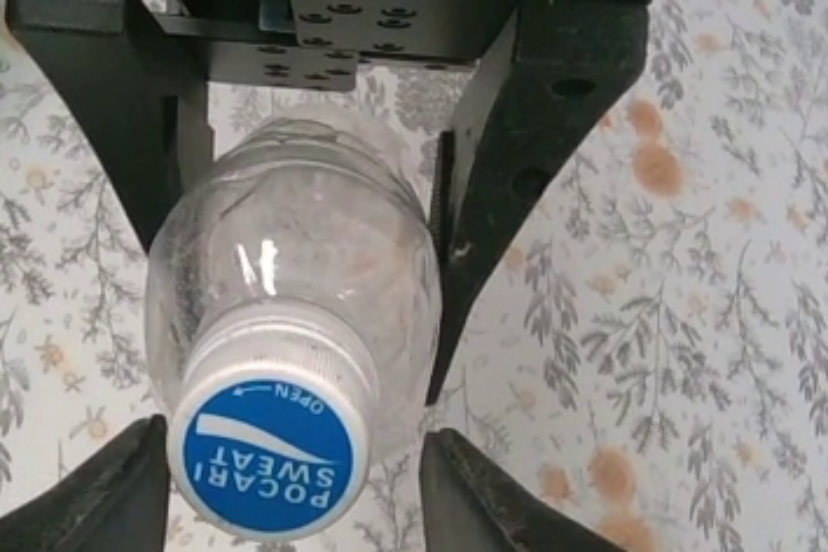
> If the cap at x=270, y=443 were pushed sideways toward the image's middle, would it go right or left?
Right
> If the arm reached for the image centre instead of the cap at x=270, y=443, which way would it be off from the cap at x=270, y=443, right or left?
Right
